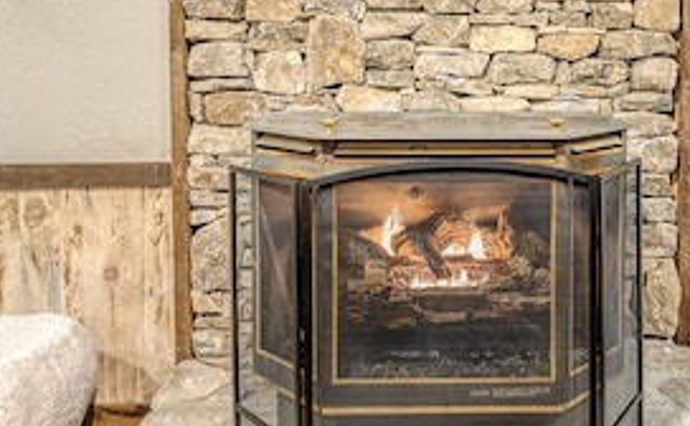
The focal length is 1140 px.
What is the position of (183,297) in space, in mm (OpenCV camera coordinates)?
(-534, 287, 4006)

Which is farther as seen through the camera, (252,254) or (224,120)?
(224,120)

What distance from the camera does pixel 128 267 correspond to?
13.2ft

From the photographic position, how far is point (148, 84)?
13.0 ft

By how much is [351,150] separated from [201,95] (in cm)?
139

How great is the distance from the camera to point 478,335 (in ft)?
8.63

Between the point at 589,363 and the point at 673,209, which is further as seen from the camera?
the point at 673,209

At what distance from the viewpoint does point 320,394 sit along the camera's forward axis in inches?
104

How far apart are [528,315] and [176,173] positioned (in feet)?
5.60

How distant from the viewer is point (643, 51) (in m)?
3.74

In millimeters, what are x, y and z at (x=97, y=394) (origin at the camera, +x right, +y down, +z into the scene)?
(-829, 619, 4088)

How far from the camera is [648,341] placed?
383 cm

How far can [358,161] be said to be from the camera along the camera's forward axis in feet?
8.68

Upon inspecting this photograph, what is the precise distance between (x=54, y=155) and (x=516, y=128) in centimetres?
188

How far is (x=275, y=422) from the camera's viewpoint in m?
2.93

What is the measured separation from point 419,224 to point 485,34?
52.5 inches

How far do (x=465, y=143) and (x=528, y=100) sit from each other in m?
1.24

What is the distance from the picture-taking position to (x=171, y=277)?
158 inches

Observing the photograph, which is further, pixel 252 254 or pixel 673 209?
pixel 673 209

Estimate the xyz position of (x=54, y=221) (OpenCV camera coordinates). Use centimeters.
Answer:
(-96, 3, 403)

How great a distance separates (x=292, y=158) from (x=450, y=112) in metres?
1.01

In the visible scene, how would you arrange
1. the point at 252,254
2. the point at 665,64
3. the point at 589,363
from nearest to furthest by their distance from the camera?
the point at 589,363, the point at 252,254, the point at 665,64

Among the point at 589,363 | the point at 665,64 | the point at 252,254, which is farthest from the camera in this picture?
the point at 665,64
